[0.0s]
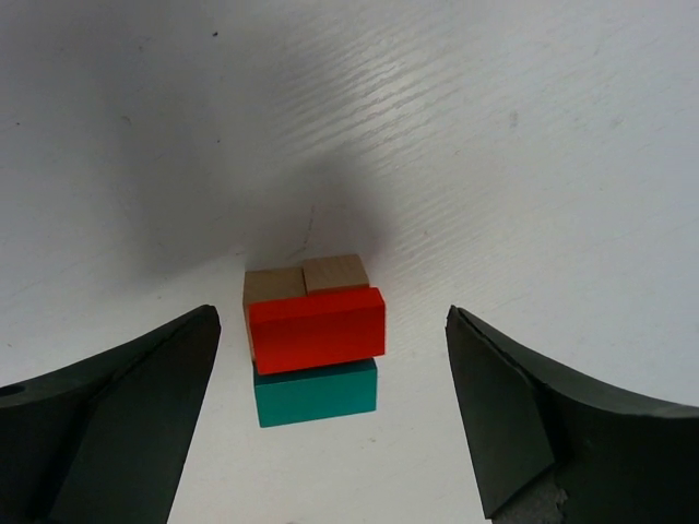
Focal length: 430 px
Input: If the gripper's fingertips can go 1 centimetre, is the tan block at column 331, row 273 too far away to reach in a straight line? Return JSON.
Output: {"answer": true}
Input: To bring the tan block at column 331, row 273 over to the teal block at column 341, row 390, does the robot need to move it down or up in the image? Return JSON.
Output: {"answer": "down"}
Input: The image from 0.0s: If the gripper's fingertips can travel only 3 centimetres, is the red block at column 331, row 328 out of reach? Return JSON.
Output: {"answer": false}
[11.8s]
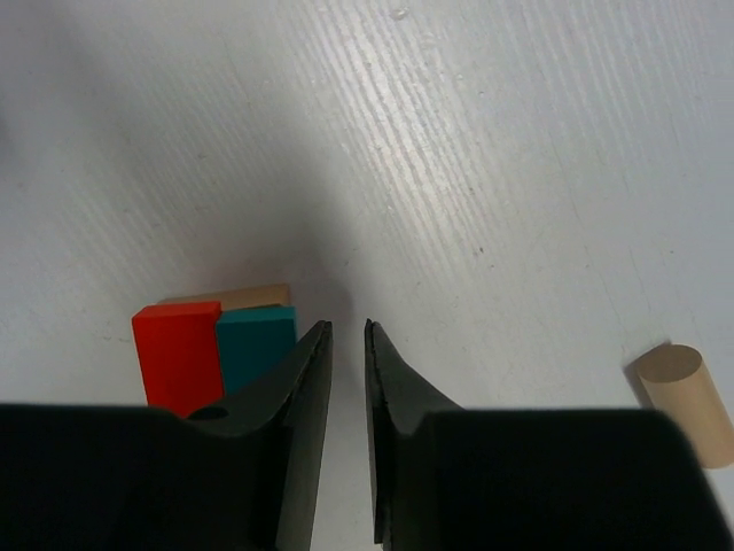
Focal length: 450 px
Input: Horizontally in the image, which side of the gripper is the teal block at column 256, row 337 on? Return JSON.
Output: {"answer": "left"}
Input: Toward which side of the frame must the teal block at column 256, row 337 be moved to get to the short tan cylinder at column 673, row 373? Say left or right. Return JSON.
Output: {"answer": "right"}
